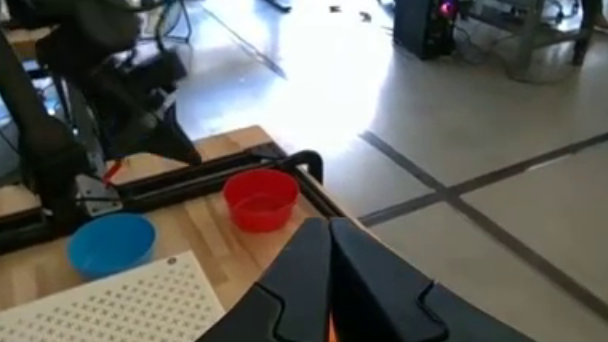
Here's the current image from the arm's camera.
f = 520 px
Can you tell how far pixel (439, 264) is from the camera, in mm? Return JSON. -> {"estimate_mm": 1953}
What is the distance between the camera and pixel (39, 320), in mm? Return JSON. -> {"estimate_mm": 475}
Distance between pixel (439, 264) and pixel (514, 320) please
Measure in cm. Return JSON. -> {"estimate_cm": 32.5}
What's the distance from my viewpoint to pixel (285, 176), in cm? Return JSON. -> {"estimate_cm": 84.4}
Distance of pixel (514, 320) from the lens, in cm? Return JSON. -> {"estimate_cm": 173.1}
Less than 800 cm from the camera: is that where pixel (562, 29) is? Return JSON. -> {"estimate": true}
